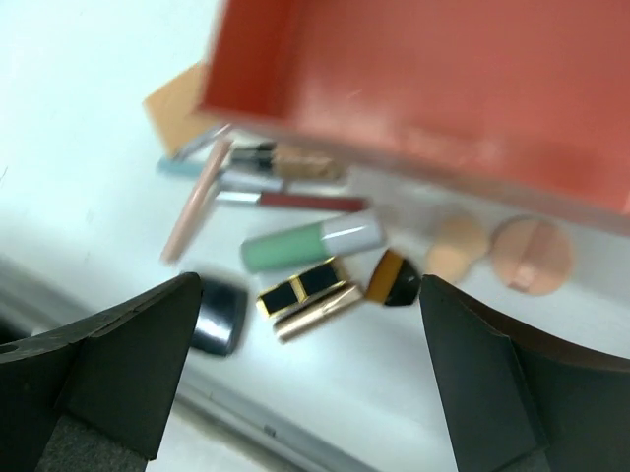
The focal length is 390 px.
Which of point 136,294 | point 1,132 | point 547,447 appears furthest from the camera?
point 1,132

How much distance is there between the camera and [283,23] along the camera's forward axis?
18.7 centimetres

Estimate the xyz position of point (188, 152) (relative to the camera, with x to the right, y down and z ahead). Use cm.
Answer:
(-12.7, -7.6, 36.3)

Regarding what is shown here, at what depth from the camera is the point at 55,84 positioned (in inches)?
15.64

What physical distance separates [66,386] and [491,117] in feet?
0.582

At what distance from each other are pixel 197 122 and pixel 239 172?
0.066 metres

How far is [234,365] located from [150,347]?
260 millimetres

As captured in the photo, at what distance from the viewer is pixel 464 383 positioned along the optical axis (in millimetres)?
103

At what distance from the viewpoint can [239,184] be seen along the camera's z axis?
0.346m

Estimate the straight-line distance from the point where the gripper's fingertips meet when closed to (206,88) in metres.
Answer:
0.087

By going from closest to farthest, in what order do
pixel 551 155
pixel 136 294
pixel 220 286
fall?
pixel 551 155 < pixel 220 286 < pixel 136 294

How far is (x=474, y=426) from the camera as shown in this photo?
0.095 meters

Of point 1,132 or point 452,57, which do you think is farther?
point 1,132

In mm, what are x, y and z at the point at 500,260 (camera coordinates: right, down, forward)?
(138, 21, 301)

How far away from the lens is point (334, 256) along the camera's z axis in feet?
1.033

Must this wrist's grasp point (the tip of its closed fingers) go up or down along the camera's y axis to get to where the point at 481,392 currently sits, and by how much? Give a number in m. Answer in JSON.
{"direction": "down", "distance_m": 0.019}

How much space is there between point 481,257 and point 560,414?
0.264m

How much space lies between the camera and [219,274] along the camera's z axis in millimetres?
355

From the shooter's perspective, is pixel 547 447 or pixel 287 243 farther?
pixel 287 243

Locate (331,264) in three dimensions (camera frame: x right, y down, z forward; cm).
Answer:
(0.6, 2.5, 31.4)

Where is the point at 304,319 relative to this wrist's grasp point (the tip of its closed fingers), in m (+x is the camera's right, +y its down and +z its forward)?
(-0.010, 0.052, 0.172)

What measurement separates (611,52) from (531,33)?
0.110ft

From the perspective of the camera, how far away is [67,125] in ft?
1.288

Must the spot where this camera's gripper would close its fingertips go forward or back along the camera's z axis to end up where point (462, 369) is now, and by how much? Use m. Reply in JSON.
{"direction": "back", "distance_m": 0.046}

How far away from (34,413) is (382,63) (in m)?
0.177

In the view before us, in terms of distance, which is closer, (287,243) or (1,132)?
(287,243)

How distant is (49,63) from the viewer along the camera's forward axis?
1.310 ft
